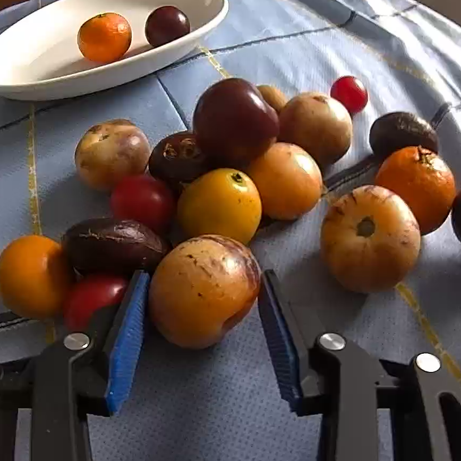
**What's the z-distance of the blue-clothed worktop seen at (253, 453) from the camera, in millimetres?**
93 millimetres, roughly.

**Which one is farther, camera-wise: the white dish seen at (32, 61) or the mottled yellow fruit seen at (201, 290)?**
The white dish lies farther out.

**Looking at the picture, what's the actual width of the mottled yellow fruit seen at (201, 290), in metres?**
Around 0.044 metres across.

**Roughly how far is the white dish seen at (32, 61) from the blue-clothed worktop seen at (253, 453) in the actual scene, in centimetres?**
About 36.7 centimetres, straight-line.

